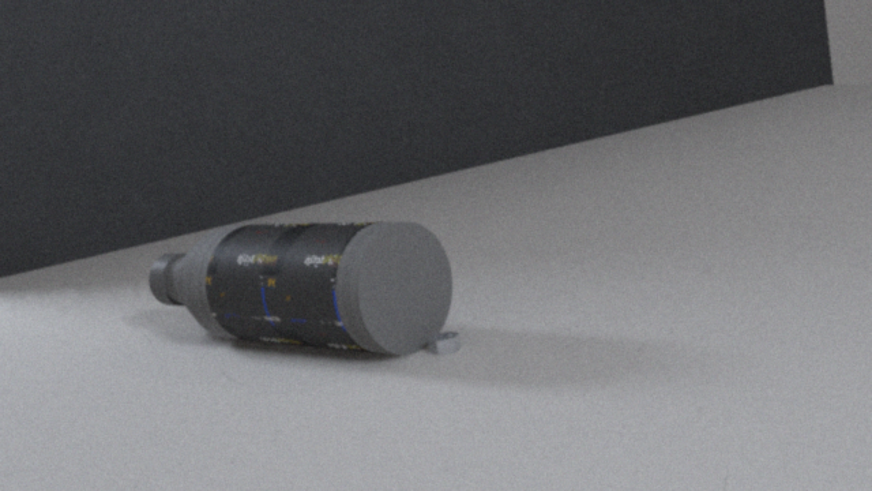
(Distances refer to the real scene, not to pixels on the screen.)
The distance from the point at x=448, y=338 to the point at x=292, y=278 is 0.079 m.
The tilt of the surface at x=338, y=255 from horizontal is 46 degrees.
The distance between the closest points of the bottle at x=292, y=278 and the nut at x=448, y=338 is 0.006 m.
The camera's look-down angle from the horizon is 11 degrees.
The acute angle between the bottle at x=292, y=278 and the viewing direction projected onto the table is 45 degrees.
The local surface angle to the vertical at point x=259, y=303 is 1 degree.
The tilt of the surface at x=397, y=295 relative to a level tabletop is 90 degrees.
